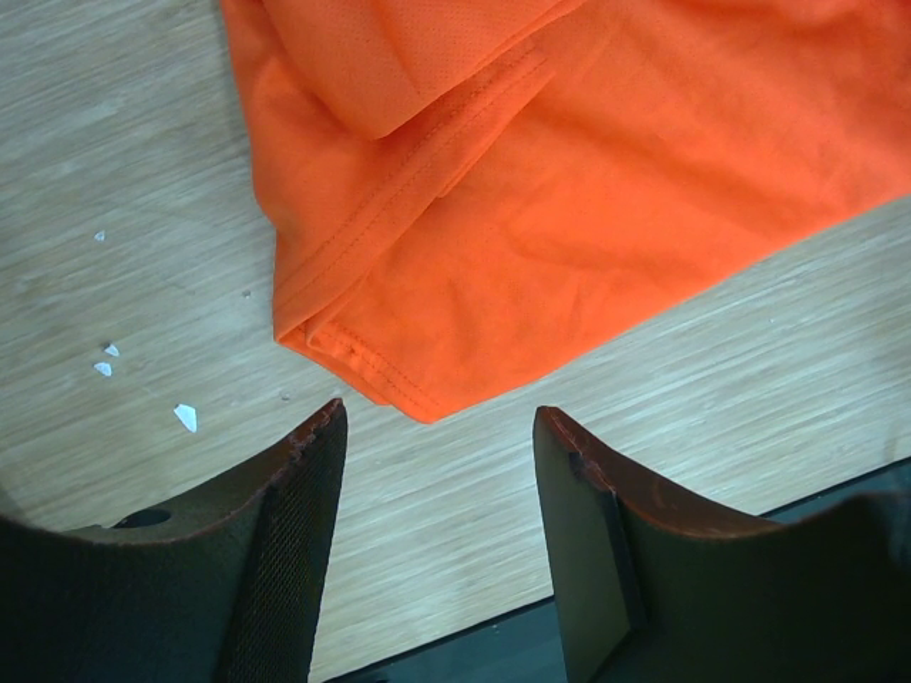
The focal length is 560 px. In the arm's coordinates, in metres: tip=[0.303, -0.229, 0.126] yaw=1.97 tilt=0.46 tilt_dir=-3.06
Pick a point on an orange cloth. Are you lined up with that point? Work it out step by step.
Orange cloth: at (494, 184)
Going straight down, the gripper lands at: (408, 285)
Offset right in the picture ≈ 0.036 m
Offset up in the picture ≈ 0.042 m
Picture right, in the arm's axes = (cos(yaw), sin(yaw)) = (cos(1.97), sin(1.97)) = (-0.389, 0.921)
Picture up, in the arm's axes = (-sin(yaw), cos(yaw)) = (-0.921, -0.389)
Move = offset right × picture right + offset up × picture up = 0.036 × (-0.389, 0.921) + 0.042 × (-0.921, -0.389) = (-0.053, 0.017) m
Target = tip + move = (0.303, -0.229) + (-0.053, 0.017) = (0.250, -0.212) m
Length of the move = √((-0.053)² + 0.017²) = 0.056 m
Lined up (within 0.02 m)? 0.056 ≥ 0.02, so no
